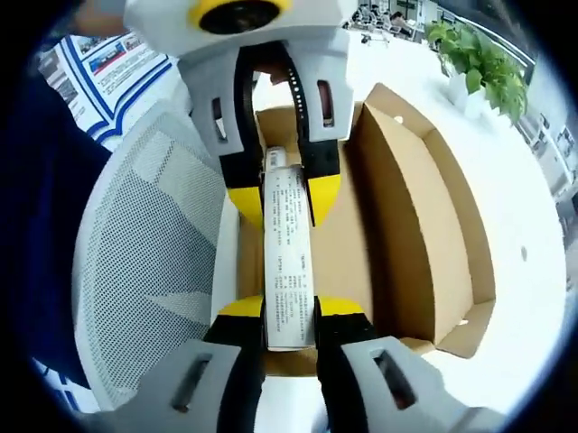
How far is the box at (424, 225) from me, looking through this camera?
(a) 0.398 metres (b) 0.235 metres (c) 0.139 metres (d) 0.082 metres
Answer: c
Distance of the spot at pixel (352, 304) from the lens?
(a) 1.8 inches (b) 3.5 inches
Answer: b
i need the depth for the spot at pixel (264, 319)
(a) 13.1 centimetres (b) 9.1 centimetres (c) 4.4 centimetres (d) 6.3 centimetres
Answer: b
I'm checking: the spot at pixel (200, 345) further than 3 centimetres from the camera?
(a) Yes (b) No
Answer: a
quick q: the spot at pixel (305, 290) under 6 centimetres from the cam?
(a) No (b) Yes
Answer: a
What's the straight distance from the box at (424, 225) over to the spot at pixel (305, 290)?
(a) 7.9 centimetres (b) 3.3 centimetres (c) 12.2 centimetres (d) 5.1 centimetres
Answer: c
